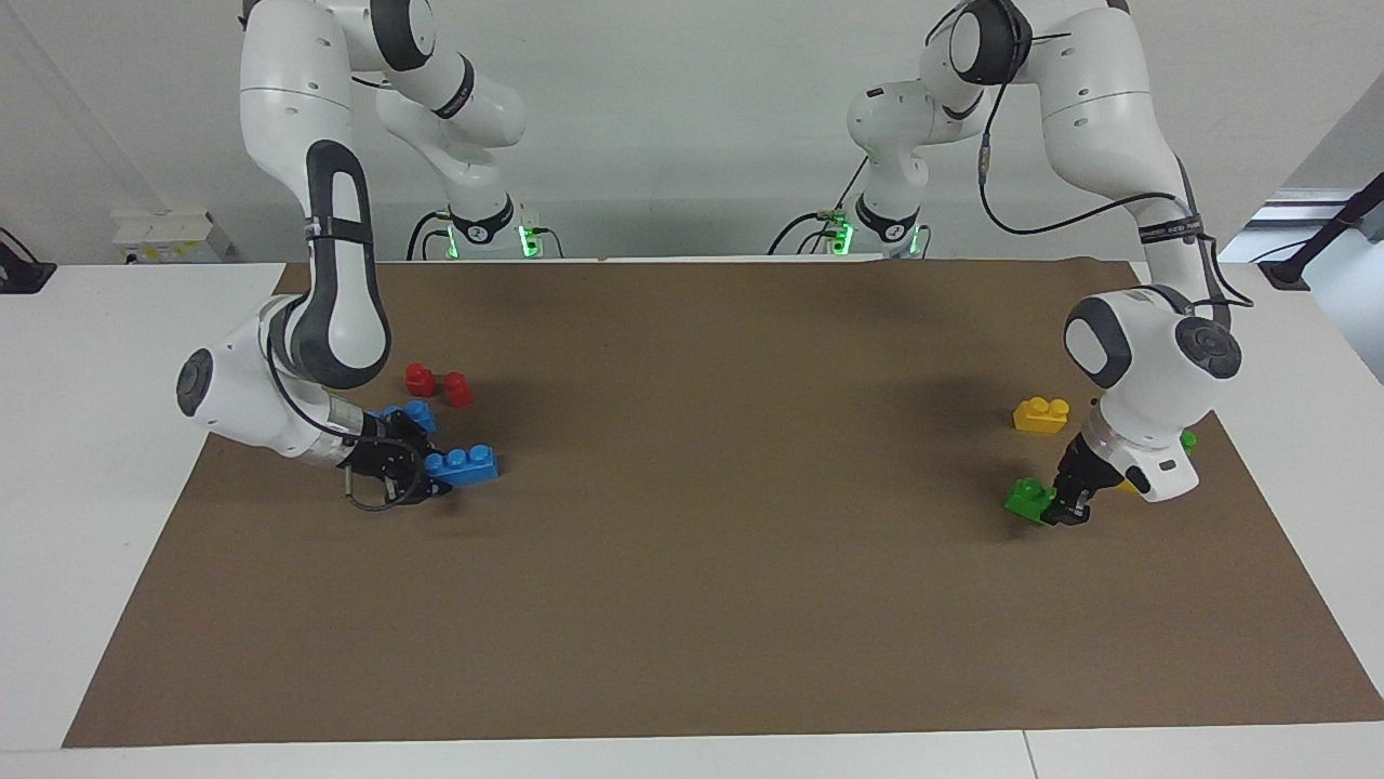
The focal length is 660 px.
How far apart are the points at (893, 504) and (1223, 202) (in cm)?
181.7
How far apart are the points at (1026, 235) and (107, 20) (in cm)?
241.4
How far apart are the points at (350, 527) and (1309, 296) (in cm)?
170.2
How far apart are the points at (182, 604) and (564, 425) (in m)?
0.542
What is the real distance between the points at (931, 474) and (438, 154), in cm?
97.6
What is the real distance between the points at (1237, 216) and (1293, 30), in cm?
61.5
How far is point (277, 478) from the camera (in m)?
0.967
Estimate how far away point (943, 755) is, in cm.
77.3
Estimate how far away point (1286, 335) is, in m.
1.177
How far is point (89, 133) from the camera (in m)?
1.637
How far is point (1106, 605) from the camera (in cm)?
88.3
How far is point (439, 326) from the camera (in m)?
1.142
